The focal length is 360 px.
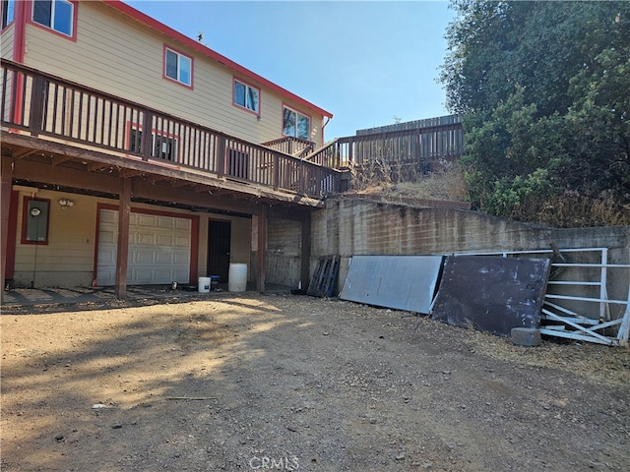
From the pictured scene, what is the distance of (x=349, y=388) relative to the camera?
3.38 metres

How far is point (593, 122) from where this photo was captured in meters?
5.81

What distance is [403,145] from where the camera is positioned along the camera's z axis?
10781mm

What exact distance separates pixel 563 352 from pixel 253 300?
225 inches

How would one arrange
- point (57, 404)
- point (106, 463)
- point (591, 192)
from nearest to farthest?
point (106, 463) → point (57, 404) → point (591, 192)

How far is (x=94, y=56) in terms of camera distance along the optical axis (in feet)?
28.5

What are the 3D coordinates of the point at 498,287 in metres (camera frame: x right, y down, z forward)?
(2.90, 0.82, 5.65)

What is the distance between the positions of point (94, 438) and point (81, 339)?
2.54 meters

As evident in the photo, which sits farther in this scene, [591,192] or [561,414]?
[591,192]

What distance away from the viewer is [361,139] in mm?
11289

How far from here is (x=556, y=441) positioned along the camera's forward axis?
251cm

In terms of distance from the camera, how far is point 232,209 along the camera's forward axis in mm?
8773

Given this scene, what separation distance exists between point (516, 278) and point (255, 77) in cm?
1038

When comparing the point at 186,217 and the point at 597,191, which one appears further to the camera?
the point at 186,217

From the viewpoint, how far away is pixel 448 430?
8.66ft

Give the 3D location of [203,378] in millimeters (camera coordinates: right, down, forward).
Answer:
(-1108, 1411, 3543)

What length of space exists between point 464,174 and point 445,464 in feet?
22.1

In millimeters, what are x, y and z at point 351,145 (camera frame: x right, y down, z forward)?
(1175, -2899, 11375)

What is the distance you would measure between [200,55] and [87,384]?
1037 centimetres

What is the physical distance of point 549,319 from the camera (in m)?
5.06

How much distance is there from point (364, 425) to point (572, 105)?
22.5 ft

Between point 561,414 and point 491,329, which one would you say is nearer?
point 561,414

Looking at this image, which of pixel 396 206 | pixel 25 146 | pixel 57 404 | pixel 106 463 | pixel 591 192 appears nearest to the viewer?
pixel 106 463
